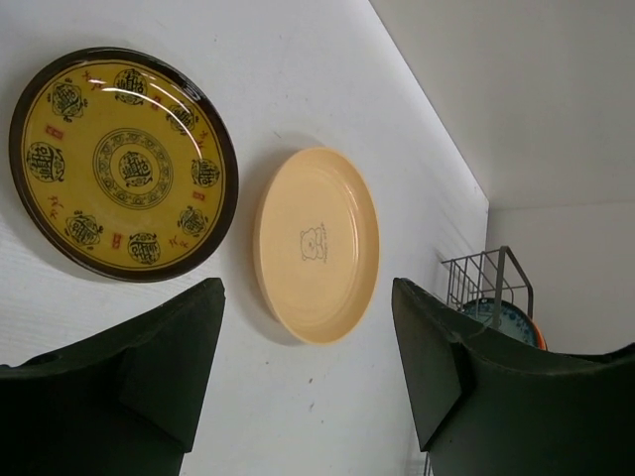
Which side would I find the yellow patterned plate @ (x=124, y=168) on relative to my fingers, left or right?
=> Left
what's the forward distance to the yellow patterned plate @ (x=124, y=168) from the fingertips along the tool axis
Round it.
=> 12 cm
